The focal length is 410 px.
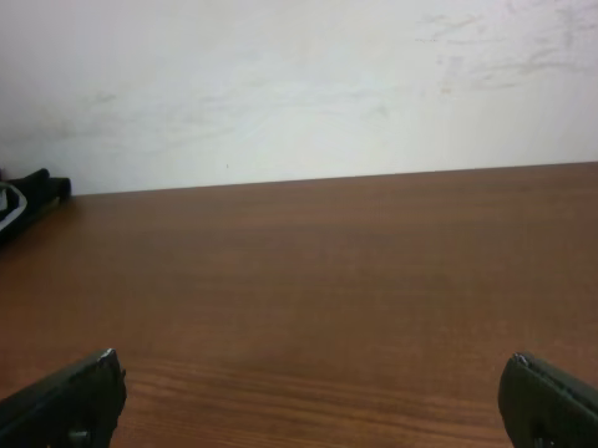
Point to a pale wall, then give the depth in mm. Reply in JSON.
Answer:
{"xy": [315, 86], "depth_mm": 582}

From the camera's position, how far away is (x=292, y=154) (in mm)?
647

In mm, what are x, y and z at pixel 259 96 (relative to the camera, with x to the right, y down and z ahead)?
(-59, -193, 611)

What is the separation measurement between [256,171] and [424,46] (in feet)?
1.045

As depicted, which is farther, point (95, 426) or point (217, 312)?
point (217, 312)

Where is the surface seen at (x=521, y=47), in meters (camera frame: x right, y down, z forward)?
(0.276, -0.219, 0.489)

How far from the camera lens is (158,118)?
0.678 meters

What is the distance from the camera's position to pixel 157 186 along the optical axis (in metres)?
0.751

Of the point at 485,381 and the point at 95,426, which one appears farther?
the point at 485,381

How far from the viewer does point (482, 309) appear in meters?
0.337

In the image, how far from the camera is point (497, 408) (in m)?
0.258

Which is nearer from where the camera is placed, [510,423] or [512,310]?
[510,423]

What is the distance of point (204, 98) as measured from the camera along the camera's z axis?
63.8 centimetres

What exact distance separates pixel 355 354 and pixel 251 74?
443 mm

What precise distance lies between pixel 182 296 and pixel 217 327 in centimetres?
7.7

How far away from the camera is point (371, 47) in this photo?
535 mm

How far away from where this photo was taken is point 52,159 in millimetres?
787

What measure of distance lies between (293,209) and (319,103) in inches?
6.39
